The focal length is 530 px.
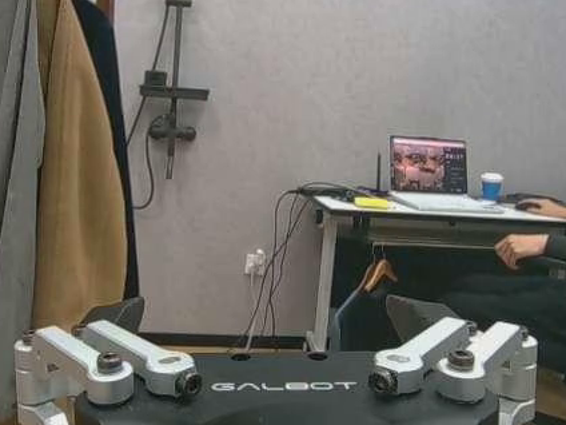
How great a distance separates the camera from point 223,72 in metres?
2.20

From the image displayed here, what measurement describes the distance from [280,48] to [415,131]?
2.323ft

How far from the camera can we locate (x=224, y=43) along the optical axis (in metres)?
2.18

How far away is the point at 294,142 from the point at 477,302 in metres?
0.99

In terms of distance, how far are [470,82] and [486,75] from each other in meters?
0.08

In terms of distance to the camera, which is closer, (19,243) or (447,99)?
(19,243)

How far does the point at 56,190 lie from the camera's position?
71.0 centimetres

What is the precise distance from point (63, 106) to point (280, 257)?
170.7 cm

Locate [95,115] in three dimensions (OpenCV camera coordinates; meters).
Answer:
(-0.283, -0.146, 0.768)

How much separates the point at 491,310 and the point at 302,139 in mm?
1036

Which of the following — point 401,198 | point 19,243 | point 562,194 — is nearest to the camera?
point 19,243

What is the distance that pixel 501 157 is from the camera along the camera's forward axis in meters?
2.49

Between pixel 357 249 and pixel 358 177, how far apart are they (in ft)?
1.33

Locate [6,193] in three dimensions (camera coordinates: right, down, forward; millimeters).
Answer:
(-358, -25, 653)

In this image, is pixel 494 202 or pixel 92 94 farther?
pixel 494 202

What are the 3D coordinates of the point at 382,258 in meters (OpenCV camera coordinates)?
(0.349, 0.161, 1.911)

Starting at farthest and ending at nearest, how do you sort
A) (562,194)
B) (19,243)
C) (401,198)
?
(562,194)
(401,198)
(19,243)

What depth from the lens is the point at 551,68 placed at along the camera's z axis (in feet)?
8.07

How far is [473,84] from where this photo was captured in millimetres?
2407

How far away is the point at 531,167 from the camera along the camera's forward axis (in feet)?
8.29

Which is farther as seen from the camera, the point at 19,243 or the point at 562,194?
the point at 562,194

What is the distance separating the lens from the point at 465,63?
2381 mm

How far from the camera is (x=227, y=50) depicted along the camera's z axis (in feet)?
7.17
